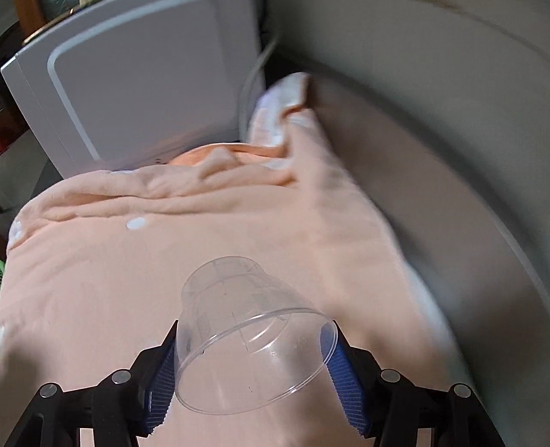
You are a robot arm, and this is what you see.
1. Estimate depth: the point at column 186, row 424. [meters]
0.141 meters
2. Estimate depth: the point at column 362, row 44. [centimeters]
20.2 centimeters
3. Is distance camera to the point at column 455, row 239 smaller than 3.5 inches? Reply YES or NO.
NO
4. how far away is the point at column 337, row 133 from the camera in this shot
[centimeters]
26.6 centimeters
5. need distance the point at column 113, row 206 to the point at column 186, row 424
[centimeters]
25.3 centimeters
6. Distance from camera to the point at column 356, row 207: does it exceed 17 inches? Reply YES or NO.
NO
